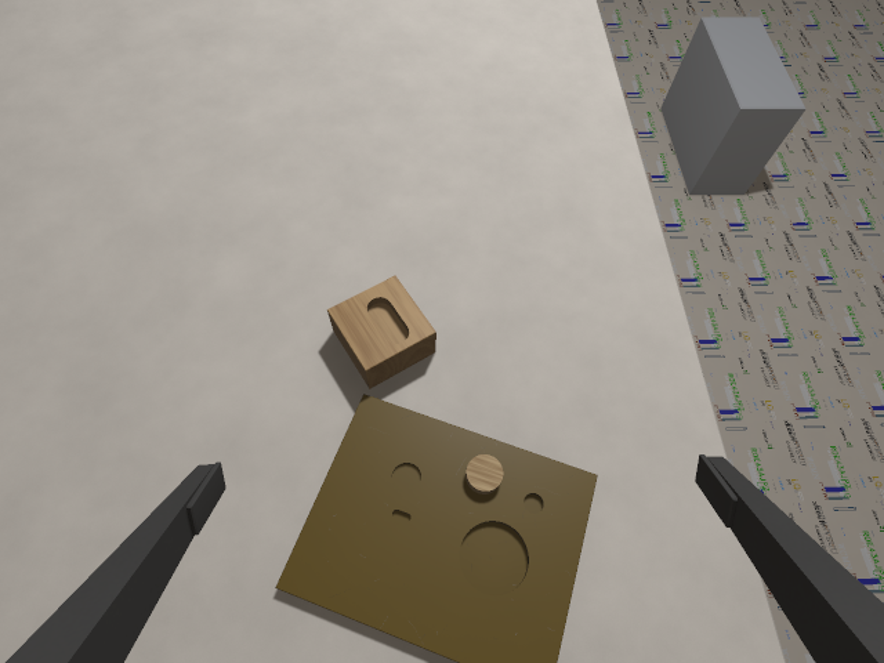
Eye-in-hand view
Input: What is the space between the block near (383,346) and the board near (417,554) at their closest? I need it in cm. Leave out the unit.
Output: 0.8
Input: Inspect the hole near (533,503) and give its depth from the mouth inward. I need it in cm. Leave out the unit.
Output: 0.5
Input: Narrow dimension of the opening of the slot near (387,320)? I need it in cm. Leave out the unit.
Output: 2.0
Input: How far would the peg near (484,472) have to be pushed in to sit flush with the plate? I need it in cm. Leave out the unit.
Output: 1.0
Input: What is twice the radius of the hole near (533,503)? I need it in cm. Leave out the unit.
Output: 1.5
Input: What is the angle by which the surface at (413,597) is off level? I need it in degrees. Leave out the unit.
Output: 0
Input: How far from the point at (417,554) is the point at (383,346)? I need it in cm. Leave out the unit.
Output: 15.4
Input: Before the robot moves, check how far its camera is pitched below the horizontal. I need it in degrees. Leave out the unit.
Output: 61
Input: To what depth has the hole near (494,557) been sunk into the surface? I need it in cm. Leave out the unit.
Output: 0.6
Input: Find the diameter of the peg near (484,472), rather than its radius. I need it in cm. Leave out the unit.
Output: 2.7
